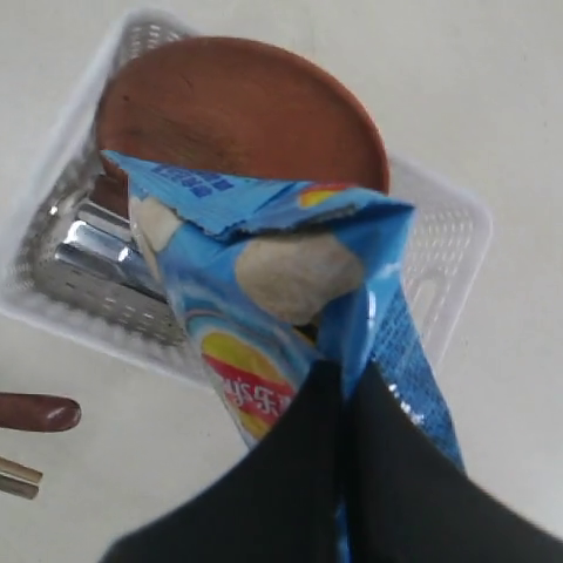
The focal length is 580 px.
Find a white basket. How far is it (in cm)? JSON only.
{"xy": [447, 249], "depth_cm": 40.7}
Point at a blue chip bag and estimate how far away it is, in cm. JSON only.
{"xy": [277, 272], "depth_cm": 12.5}
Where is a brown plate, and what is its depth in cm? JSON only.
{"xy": [219, 104], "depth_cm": 27.2}
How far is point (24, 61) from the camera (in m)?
0.313
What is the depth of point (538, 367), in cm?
44.5
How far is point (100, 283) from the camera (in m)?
0.280
